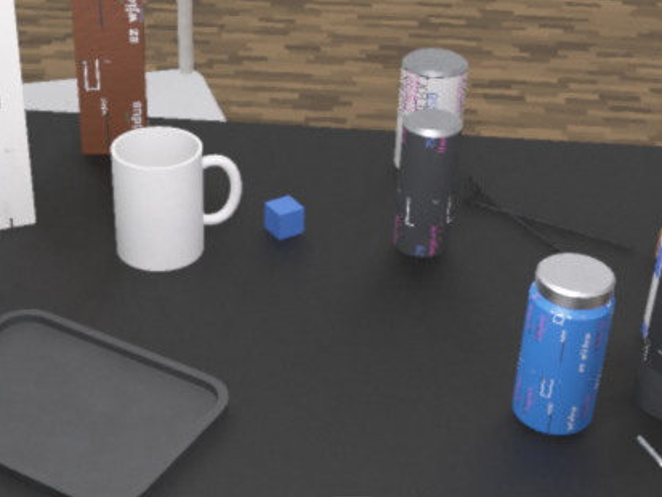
Is the can at 427,181 nearer the camera than the jar at 563,343, or is it the reverse? -> The jar
What's the depth of the surface at 656,449 in this frame? -> About 0.944 metres
Depth to the surface at 399,422, please. -> About 0.956 metres
How far back from the lens is the surface at 398,218? -> About 1.145 metres
Guess how far the surface at 640,244 is from the lens. -> About 1.193 metres
The surface at 119,356 vs the surface at 44,484, which is nearer the lens? -> The surface at 44,484
